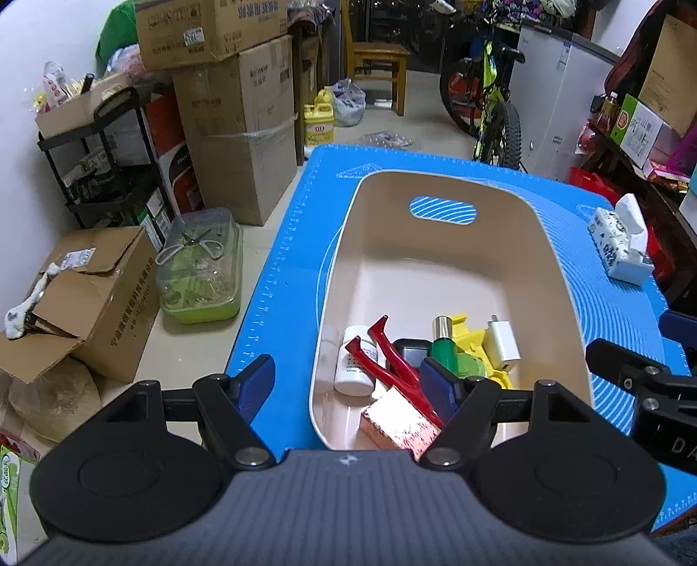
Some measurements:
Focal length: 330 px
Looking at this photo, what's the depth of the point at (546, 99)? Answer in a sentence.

That's 117.7 centimetres.

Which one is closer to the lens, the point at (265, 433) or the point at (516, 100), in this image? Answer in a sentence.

It's the point at (265, 433).

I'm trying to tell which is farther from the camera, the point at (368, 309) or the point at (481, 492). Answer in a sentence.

My answer is the point at (368, 309).

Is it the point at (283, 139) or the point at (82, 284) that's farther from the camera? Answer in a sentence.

The point at (283, 139) sits farther back.

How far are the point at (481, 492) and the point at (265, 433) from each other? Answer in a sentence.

The distance is about 26.3 centimetres.

